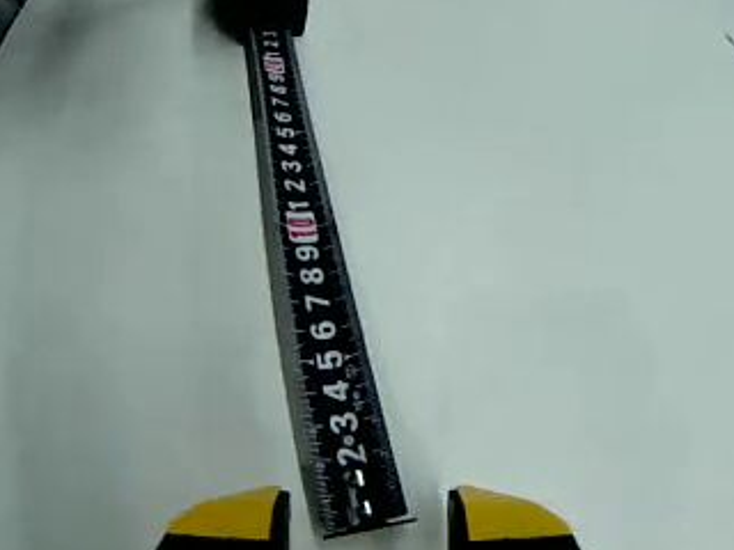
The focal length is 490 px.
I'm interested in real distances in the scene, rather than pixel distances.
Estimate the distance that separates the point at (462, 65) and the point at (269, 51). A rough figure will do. 4 in
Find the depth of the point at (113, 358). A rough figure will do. 6 in
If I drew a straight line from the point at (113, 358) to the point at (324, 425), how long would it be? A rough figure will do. 3 in
